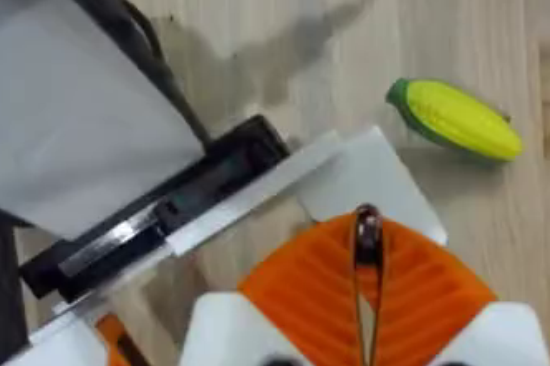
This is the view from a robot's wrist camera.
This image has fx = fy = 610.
depth from camera for the yellow-green vegetable
A rough figure will do.
Around 15 inches.
How long is it, the yellow-green vegetable? A rough figure will do.
My estimate is 4 inches.
